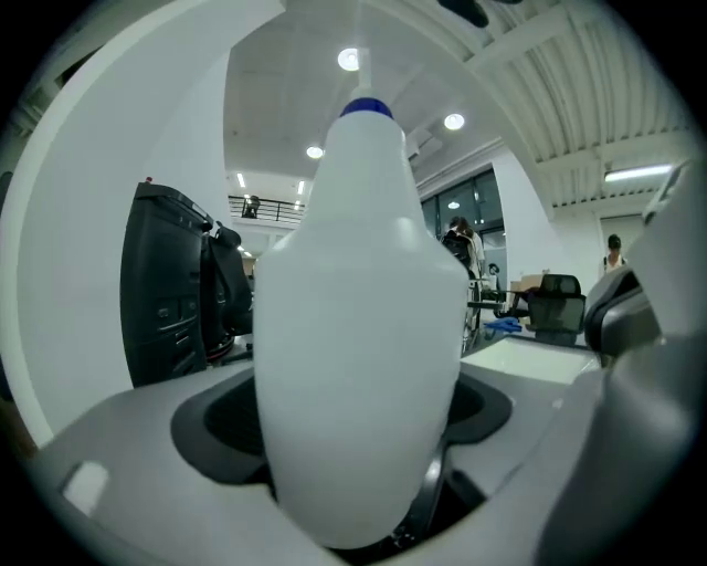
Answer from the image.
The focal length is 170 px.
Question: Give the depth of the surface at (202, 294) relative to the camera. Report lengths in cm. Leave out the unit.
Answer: 85.9

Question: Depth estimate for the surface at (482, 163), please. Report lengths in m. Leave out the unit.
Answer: 3.550

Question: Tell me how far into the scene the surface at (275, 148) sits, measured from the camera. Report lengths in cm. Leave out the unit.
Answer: 464.9

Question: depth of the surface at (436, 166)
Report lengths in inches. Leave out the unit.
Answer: 191.8

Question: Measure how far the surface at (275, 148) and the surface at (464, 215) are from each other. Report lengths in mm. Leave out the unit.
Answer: 6974

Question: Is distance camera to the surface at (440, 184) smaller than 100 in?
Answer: No.

